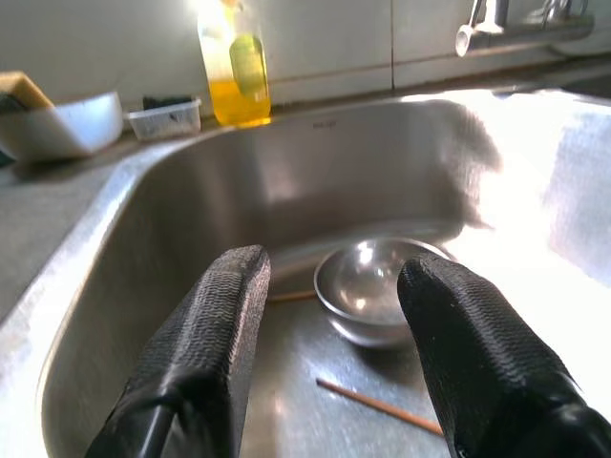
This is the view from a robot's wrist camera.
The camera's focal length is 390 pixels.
Along the viewing direction, how far away is point <449, 50> (centimetres)? No need to be exact. Answer in a sentence.
Looking through the camera, point <449, 50> is about 54 cm away.
Say how far point <46, 439> is from point <504, 349>. [centimetres] No need to be exact. Answer in a sentence.
The actual distance between point <46, 439> and point <504, 349> is close to 13 cm.
How far back from the lens is point <368, 314> (centimetres)? No need to be exact. Answer in a sentence.
By my estimate, point <368, 314> is 41 cm from the camera.
I'd like to know the distance between point <368, 314> and point <283, 406>. [centimetres] No need to be exact. Answer in a sentence.
Between point <368, 314> and point <283, 406>, the distance is 13 cm.
